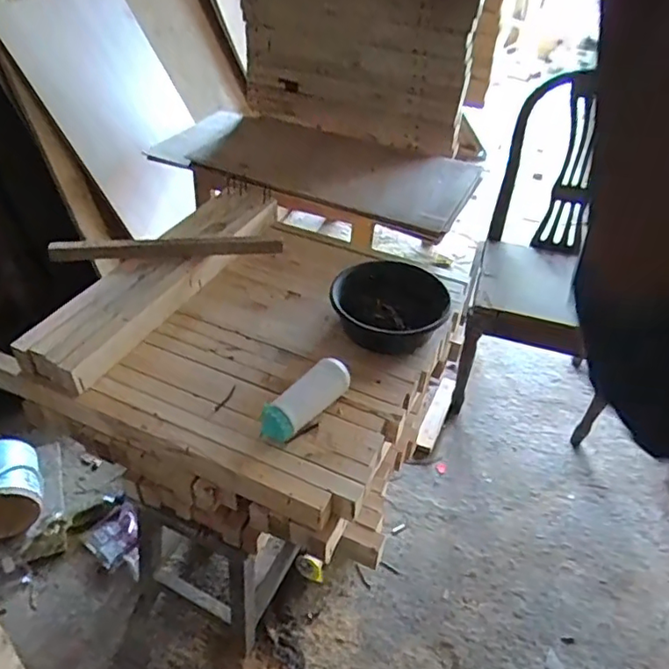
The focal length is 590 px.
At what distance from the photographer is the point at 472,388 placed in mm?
2131

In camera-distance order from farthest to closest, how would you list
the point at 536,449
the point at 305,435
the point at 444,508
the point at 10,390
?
the point at 536,449 → the point at 444,508 → the point at 10,390 → the point at 305,435

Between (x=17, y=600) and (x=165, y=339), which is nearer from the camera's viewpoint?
(x=165, y=339)

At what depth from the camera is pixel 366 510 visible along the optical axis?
1050mm

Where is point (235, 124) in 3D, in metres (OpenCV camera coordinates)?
(-0.355, -0.756, 2.112)

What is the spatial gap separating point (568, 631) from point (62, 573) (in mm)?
1339

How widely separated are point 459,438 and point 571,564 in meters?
0.501

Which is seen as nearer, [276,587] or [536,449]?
[276,587]

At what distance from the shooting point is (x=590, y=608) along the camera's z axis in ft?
5.105

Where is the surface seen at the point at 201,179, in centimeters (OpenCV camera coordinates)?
(-41.1, -47.9, 181.5)

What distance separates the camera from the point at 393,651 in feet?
4.757

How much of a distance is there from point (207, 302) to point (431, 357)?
509mm

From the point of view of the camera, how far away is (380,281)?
4.314ft

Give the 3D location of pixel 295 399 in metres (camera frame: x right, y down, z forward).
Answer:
(-0.070, 0.117, 1.052)

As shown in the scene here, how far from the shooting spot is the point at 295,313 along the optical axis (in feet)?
4.219

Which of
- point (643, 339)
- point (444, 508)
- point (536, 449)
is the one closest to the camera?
point (643, 339)

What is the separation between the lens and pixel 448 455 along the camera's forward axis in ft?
6.253

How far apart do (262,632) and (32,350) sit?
88.3 centimetres

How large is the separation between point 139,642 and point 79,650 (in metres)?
0.149

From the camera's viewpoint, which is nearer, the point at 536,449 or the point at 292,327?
the point at 292,327

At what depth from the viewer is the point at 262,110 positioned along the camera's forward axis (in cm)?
234.2

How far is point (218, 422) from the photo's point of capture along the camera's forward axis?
3.457 feet

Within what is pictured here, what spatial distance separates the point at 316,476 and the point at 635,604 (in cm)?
114.2
